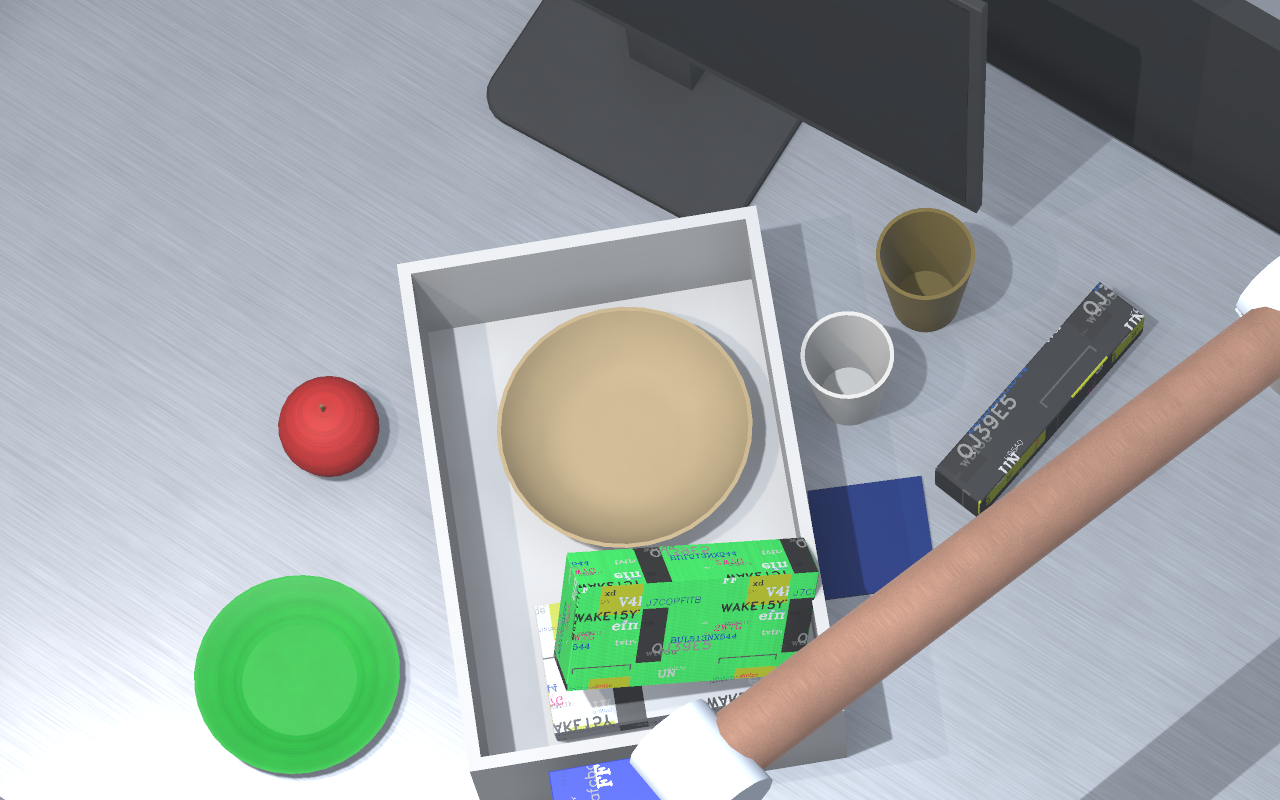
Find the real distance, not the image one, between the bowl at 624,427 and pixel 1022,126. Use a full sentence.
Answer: The real-world distance between the bowl at 624,427 and pixel 1022,126 is approximately 1.2 feet.
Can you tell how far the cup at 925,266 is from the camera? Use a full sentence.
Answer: From the look of it, the cup at 925,266 is 10.9 feet from the camera.
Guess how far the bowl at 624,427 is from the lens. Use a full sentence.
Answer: Along the camera's viewing axis, the bowl at 624,427 is 10.8 feet out.
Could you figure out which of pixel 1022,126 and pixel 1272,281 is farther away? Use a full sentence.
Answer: Of the two, pixel 1022,126 and pixel 1272,281, the farther is pixel 1022,126.
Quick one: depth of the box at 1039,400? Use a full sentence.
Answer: The estimated depth of the box at 1039,400 from the camera is 10.6 feet.
